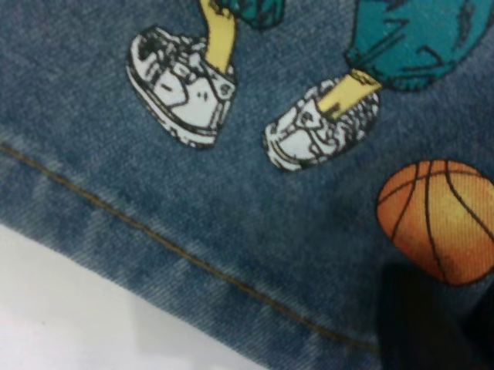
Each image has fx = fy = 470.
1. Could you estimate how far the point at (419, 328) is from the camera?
about 0.093 meters
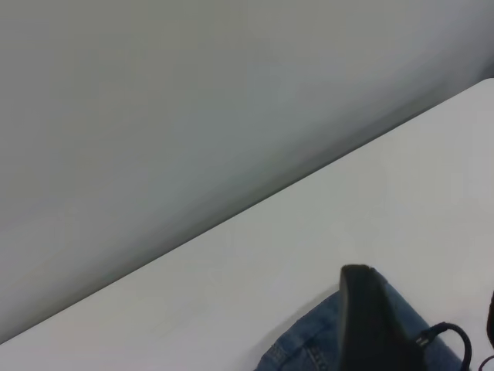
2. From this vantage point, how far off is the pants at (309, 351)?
about 0.422 meters
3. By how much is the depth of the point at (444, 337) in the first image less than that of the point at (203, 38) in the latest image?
0.308 meters
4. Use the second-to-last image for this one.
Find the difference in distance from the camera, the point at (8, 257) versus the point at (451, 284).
about 0.023 meters
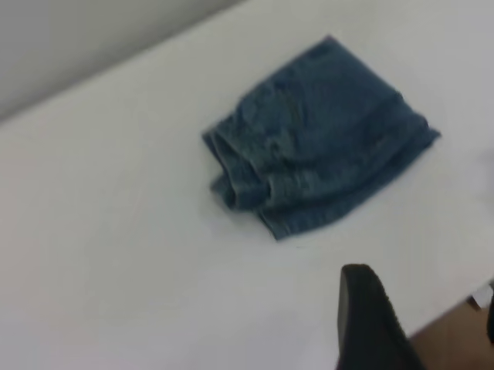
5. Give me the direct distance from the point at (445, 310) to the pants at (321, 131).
about 0.234 meters
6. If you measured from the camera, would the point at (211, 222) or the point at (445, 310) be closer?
the point at (445, 310)
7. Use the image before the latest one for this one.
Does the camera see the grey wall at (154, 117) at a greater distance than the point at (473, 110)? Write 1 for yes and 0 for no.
0
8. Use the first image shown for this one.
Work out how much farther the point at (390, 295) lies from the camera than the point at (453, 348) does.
about 0.025 meters
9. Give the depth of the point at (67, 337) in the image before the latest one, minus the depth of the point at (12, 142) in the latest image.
-0.163 meters
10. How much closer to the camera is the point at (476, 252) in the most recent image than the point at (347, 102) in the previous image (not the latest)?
0.086 meters
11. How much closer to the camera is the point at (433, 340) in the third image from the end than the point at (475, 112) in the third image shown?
0.493 meters
